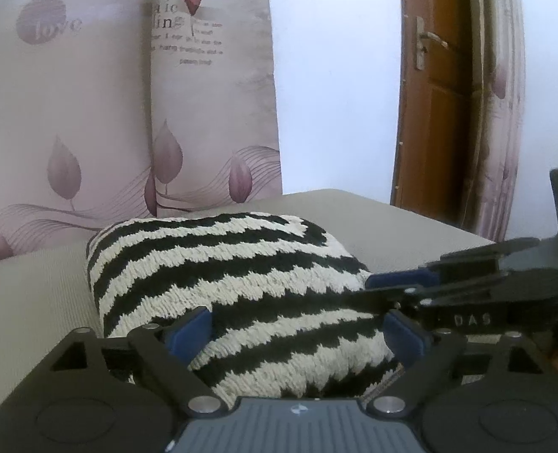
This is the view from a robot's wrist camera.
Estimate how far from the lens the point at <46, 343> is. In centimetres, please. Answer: Somewhere near 19 cm.
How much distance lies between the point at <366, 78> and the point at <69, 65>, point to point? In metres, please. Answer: ~0.63 m
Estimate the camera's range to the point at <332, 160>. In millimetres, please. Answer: Around 694 mm.
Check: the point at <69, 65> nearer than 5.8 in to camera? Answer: No
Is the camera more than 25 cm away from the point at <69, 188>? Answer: Yes
